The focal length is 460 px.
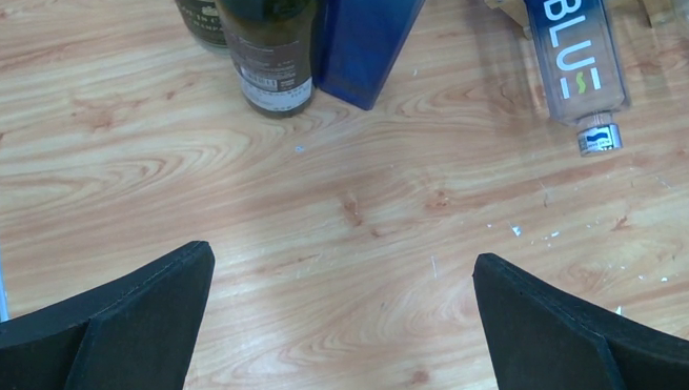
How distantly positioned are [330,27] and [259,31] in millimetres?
83

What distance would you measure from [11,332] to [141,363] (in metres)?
0.03

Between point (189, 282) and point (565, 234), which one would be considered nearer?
point (189, 282)

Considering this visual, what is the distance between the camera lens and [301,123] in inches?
17.84

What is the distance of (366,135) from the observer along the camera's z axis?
458 millimetres

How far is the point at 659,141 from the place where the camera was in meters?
0.49

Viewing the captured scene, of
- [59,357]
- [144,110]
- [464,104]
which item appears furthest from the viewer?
[464,104]

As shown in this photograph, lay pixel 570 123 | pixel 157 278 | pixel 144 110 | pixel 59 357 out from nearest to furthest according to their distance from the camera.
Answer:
pixel 59 357 < pixel 157 278 < pixel 570 123 < pixel 144 110

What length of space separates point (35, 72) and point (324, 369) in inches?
15.60

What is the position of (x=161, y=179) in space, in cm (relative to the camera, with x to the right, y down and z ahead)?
(-17.4, -1.5, 43.1)

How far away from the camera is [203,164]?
1.433 feet

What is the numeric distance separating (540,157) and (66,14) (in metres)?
0.50

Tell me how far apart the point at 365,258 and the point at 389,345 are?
0.280ft

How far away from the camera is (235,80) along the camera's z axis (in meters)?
0.45

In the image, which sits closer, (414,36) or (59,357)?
(59,357)

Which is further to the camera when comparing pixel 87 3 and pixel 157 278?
pixel 87 3

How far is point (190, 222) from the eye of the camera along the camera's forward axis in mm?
427

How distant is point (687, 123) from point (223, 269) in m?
0.52

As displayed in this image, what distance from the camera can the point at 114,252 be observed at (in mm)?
416

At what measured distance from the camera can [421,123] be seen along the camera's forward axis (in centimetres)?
46.6

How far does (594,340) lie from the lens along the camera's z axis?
0.257ft

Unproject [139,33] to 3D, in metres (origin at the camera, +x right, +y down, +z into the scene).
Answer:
(-0.204, -0.161, 0.450)

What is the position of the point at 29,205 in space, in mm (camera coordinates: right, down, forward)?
(-290, 10, 414)
